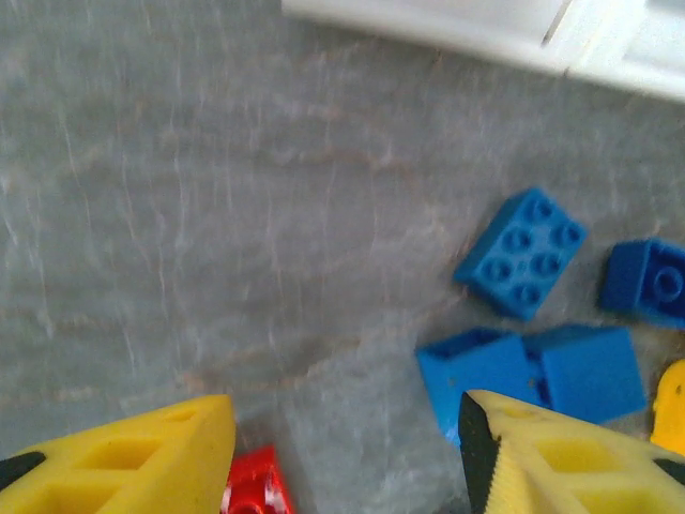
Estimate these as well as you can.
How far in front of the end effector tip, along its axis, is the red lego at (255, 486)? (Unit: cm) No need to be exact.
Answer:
Roughly 3 cm.
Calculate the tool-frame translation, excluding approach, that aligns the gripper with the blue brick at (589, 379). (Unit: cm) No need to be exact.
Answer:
Shift 9 cm to the right and 4 cm down.
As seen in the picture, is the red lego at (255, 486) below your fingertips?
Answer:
Yes.
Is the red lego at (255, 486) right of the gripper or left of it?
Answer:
My answer: left.
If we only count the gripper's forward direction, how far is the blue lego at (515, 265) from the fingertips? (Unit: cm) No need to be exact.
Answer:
9 cm more.
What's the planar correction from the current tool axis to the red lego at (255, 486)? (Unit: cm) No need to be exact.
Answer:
In the gripper frame, pointing the fingers straight at the red lego at (255, 486) calls for a shift of 3 cm to the left and 6 cm down.
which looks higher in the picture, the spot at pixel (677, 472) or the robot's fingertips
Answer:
The robot's fingertips are higher in the picture.
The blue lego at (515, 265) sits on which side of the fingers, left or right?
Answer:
Right, that's it.
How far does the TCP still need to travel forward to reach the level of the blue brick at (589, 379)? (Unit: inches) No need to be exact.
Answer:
Roughly 2 in ahead of the tips.
